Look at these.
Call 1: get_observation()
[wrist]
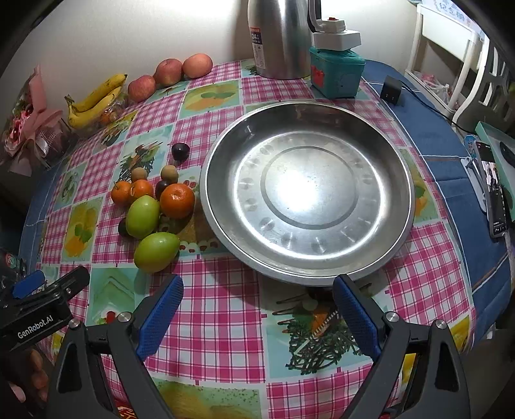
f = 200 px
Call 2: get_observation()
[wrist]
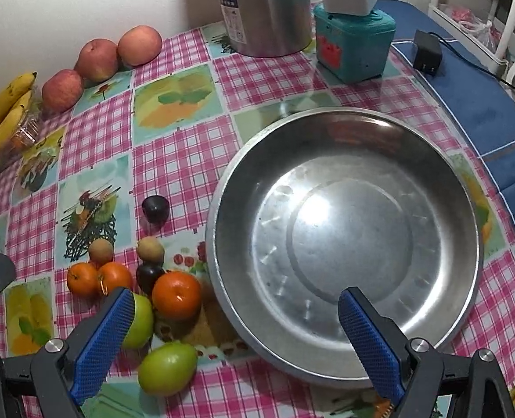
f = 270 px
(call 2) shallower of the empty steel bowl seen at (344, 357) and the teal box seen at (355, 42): the empty steel bowl
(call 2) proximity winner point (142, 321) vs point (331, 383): point (331, 383)
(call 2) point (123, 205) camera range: 26 centimeters
